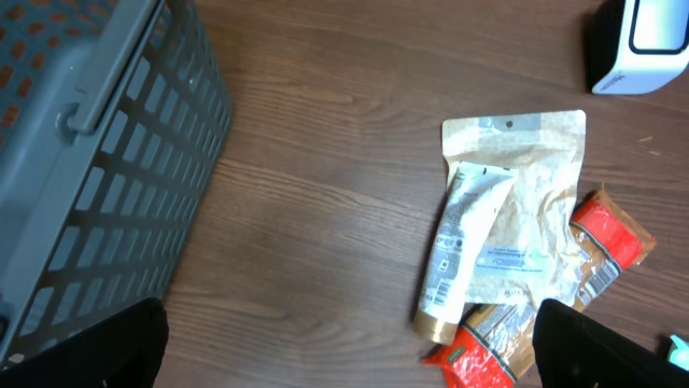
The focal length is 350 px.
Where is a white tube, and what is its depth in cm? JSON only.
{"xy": [481, 183], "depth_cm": 41.0}
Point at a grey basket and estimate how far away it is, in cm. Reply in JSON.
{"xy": [115, 96], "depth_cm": 18.6}
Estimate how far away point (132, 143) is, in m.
0.233
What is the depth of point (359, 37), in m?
0.477
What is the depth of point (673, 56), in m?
0.414
